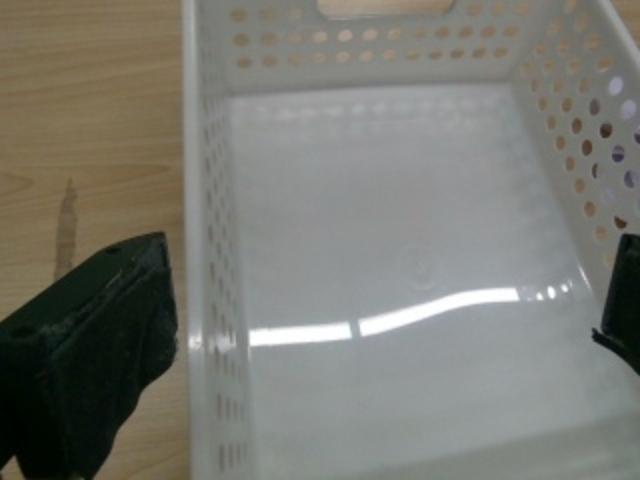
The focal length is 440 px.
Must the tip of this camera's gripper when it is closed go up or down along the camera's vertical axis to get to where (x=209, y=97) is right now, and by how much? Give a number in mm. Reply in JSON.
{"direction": "up", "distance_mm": 69}

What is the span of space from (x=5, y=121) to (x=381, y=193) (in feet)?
0.734

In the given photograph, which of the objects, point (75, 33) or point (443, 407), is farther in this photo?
point (75, 33)

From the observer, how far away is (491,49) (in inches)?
10.83

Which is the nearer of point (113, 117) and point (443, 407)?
point (443, 407)

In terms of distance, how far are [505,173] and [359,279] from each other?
11.8 cm

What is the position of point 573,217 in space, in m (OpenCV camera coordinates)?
(0.149, -0.013, 0.246)

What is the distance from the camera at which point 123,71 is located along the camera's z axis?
28.3 cm

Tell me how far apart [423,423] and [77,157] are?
23.6cm

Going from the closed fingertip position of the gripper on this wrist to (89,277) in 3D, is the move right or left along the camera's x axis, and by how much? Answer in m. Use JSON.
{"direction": "left", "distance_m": 0.053}

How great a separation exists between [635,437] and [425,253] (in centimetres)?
13.6

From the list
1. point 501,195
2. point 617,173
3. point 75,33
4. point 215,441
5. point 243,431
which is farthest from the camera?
point 75,33

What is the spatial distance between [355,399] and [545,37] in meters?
0.241

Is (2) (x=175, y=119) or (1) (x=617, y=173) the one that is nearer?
(1) (x=617, y=173)

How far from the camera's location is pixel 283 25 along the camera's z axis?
0.803ft

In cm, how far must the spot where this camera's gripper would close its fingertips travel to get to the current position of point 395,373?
12.0

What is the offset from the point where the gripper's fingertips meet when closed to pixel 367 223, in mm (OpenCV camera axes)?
(11, -12, 134)

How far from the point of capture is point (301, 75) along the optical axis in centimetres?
27.3

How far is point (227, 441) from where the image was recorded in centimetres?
15.2

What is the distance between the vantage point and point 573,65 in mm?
238

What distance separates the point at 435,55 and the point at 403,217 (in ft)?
0.367

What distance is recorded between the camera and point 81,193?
0.245 m

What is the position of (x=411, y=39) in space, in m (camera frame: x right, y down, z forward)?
(0.056, -0.123, 0.263)

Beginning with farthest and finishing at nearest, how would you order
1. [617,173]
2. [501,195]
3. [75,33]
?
1. [75,33]
2. [501,195]
3. [617,173]

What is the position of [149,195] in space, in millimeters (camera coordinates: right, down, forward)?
(-95, -25, 247)

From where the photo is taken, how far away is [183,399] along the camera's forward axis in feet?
0.667

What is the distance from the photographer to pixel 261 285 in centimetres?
22.6
